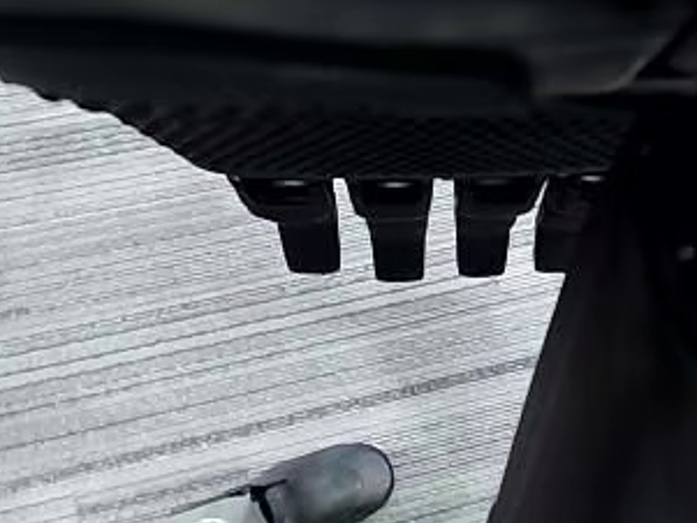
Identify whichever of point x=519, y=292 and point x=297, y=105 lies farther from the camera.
Point x=519, y=292.

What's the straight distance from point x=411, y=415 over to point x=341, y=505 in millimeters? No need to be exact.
96 mm.

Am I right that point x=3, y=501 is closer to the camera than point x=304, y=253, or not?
No.

